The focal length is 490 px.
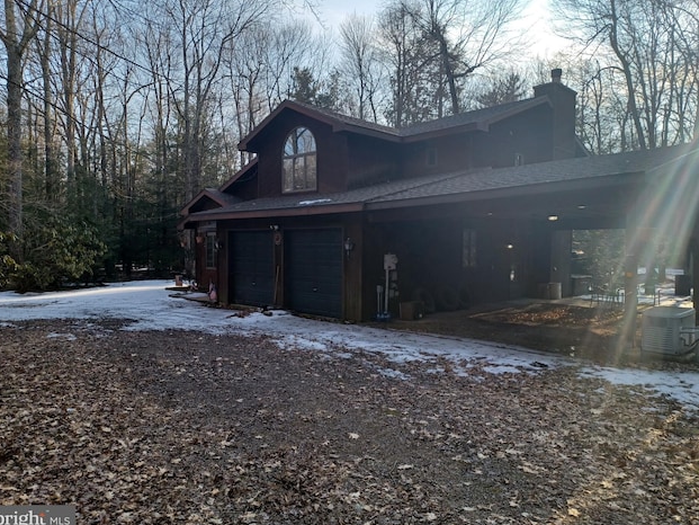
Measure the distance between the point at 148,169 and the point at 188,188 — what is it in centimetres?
812

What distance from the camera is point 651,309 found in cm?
714

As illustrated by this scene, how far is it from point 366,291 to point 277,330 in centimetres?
206

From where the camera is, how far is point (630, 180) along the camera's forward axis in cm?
613

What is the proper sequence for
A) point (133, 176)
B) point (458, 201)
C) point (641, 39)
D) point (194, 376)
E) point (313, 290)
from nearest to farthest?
point (194, 376), point (458, 201), point (313, 290), point (641, 39), point (133, 176)

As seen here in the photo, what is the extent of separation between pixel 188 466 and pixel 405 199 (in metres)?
6.37

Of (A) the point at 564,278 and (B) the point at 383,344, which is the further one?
(A) the point at 564,278

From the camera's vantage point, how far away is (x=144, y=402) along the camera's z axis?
496cm

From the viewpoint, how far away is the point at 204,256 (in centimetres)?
1709

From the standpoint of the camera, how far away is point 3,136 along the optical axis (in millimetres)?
15096

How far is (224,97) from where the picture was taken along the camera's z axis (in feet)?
95.1

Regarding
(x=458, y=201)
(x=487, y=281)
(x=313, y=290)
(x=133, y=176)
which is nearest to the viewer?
(x=458, y=201)

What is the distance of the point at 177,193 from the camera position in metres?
25.0

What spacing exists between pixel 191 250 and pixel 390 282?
1294 cm

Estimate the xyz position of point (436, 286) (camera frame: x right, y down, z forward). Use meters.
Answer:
(2.13, 0.59, 11.98)

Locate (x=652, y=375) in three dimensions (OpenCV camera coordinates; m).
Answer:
(3.77, 1.41, 6.08)

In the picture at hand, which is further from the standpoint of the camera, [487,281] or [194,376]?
[487,281]

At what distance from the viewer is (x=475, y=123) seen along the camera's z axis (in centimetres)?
1176

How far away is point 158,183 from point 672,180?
22.4 metres

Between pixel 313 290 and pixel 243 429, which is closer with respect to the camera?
pixel 243 429

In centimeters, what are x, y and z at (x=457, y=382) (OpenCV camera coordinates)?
(130, 144, 585)

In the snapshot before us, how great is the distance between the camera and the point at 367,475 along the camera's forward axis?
339cm

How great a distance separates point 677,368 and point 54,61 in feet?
39.2
